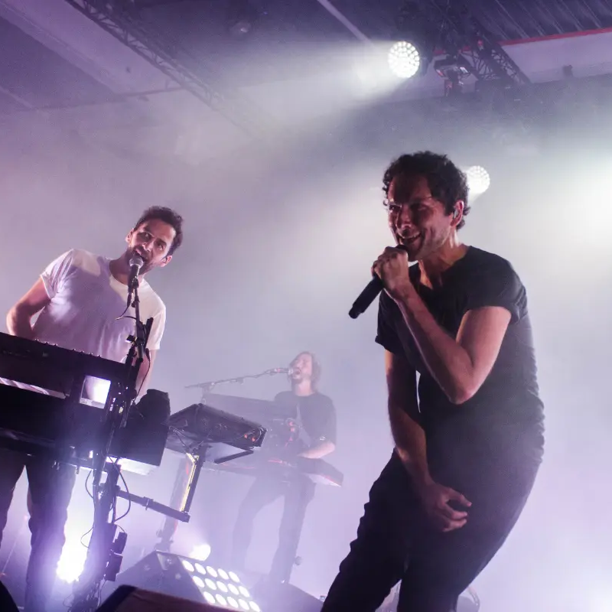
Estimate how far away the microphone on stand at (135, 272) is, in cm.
324.2
